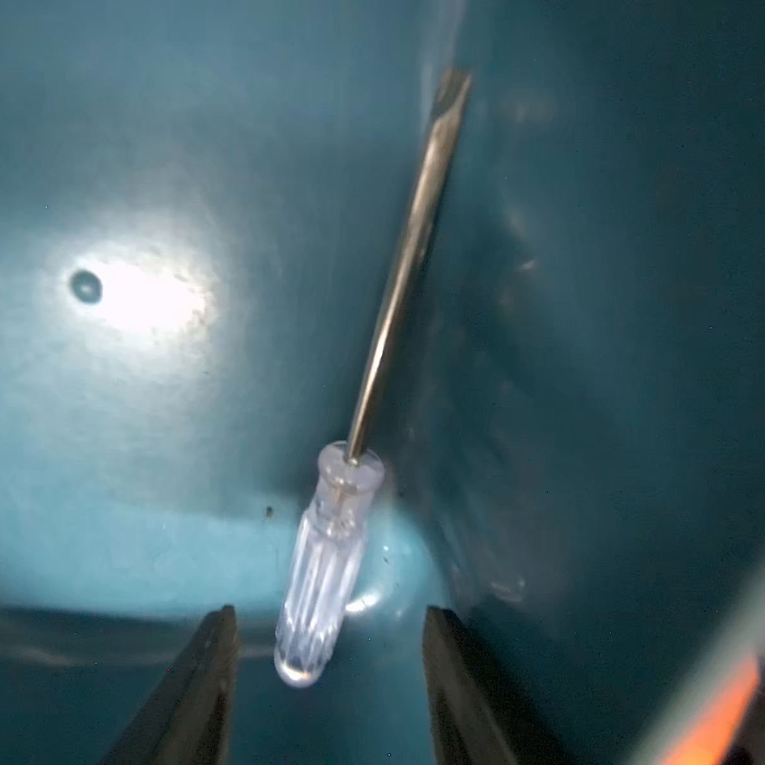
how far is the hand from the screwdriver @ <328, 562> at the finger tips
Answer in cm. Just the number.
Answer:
1.6
